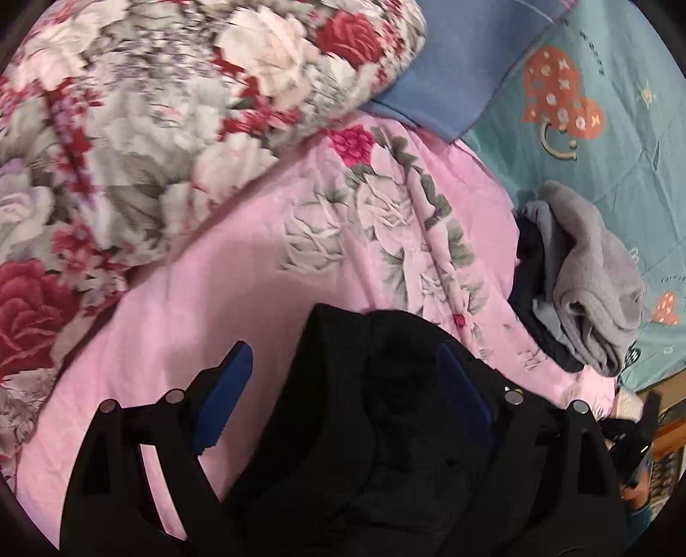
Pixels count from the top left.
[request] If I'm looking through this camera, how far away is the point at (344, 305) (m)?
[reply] Approximately 0.185 metres.
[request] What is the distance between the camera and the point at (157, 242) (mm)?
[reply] Approximately 112 millimetres.
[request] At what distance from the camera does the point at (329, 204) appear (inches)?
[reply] Approximately 8.2 inches.
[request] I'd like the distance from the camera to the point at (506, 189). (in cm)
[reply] Approximately 35.9 centimetres.
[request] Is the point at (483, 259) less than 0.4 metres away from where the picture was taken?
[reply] Yes.
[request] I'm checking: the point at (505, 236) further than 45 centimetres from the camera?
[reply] No.
